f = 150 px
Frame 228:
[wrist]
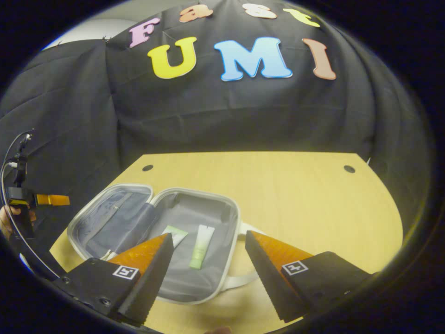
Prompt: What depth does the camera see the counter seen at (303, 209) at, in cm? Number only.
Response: 34.4

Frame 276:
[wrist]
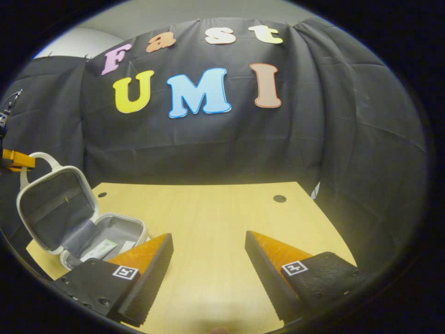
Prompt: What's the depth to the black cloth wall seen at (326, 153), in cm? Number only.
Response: 72.8

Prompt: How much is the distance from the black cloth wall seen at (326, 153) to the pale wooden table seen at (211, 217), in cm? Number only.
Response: 74.2

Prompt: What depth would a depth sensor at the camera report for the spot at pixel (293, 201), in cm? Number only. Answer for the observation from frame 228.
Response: 37.3

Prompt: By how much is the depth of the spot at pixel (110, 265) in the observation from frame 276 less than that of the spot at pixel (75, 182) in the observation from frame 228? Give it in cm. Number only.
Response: 53.1

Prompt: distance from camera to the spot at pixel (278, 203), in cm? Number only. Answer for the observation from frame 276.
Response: 55.7

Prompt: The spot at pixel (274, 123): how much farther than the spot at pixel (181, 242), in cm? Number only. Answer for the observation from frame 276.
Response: 36.6

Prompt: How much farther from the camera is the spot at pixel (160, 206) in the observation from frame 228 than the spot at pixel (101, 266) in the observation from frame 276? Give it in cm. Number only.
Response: 29.3

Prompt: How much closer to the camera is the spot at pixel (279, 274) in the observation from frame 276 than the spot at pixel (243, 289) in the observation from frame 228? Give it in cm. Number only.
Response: 11.9

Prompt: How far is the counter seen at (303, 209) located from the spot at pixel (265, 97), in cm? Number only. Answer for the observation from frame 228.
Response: 55.5

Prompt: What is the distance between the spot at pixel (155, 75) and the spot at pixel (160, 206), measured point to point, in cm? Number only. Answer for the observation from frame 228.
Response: 74.2

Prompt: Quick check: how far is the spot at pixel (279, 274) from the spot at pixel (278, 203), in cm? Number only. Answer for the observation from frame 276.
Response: 53.1

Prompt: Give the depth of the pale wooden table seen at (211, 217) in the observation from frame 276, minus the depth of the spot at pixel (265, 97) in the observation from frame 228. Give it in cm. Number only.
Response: -14.2

